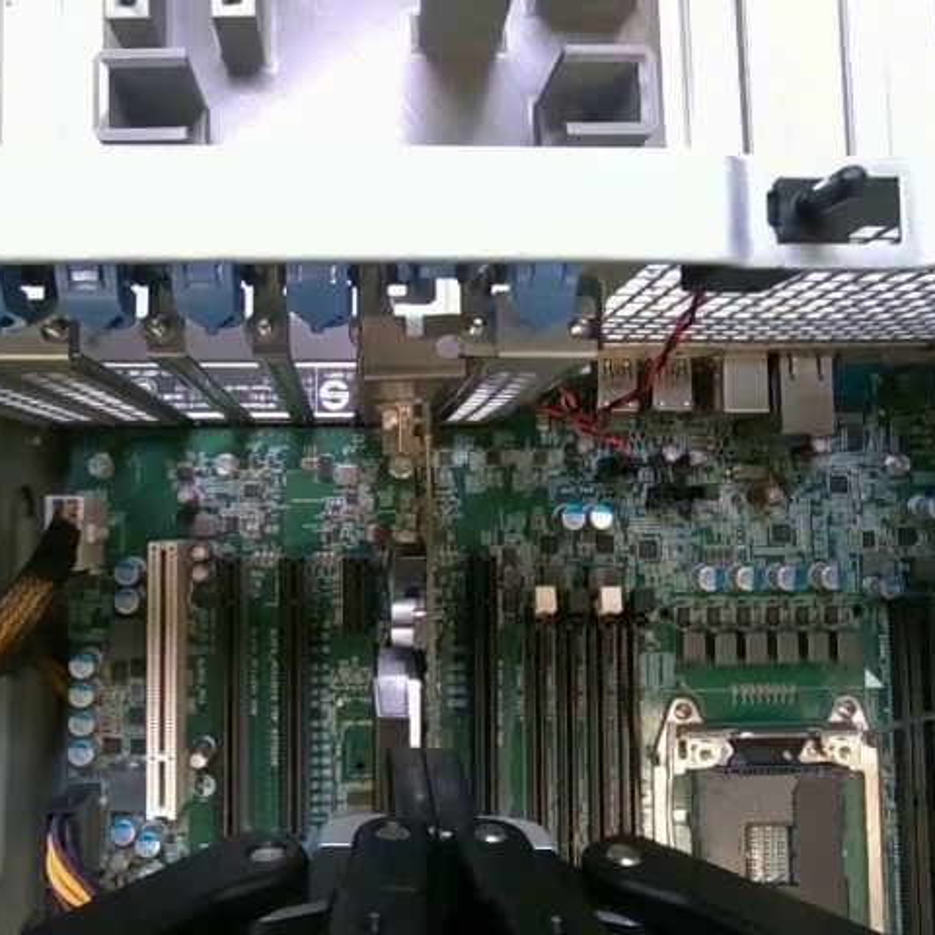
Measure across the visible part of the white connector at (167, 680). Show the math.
True size ≈ 8.7 cm
Endpoints: (166, 819), (169, 540)
Size in the image = √((169 - 166)² + (819 - 540)²) = 279 px
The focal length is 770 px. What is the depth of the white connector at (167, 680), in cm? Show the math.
Depth = focal length · true size / size in the image = 770 · 8.7 / 279 = 24.0 cm
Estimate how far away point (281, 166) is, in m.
0.107
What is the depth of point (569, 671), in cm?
25.1
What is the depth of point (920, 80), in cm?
29.9
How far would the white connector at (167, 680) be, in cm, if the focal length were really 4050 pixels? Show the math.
Depth = focal length · true size / size in the image = 4050 · 8.7 / 279 = 126.3 cm
